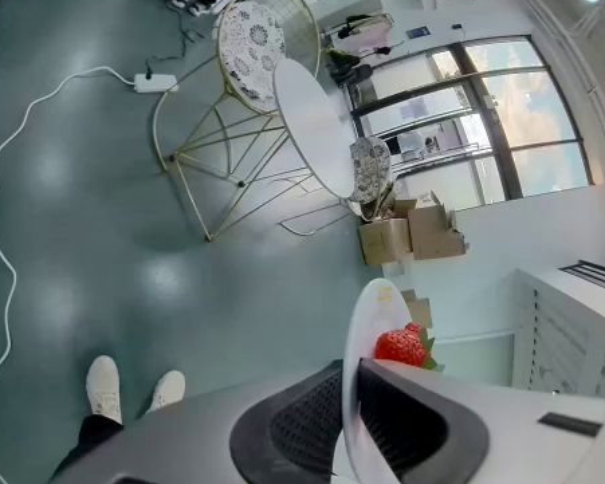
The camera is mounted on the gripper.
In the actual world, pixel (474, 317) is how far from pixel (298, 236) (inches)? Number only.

134.8

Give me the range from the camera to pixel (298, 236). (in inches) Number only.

60.8

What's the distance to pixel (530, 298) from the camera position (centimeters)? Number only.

194.9

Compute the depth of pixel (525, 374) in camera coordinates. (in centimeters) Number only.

182.3

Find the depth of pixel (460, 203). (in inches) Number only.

115.5

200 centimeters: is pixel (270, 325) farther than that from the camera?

no

